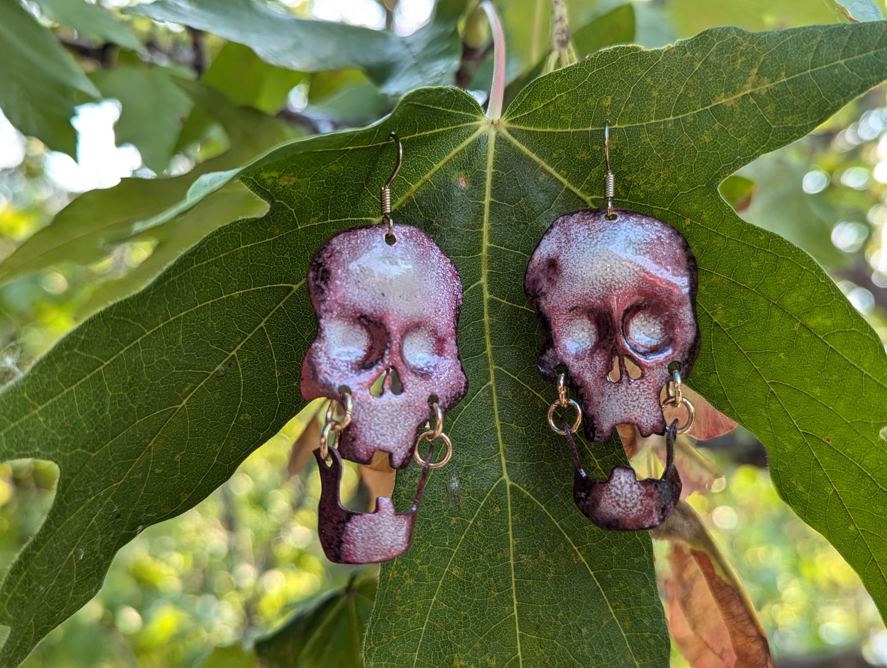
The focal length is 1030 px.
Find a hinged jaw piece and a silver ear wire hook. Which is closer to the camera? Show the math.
Hinged jaw piece: pixel (361, 526), depth ≈ 17.1 cm
Silver ear wire hook: pixel (388, 186), depth ≈ 19.9 cm
Depths: 17.1 < 19.9
Closer: hinged jaw piece
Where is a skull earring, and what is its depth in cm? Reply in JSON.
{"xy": [379, 366], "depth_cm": 17.7}
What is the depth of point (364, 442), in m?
0.17
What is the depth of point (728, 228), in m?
0.20
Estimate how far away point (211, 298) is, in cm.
19.7
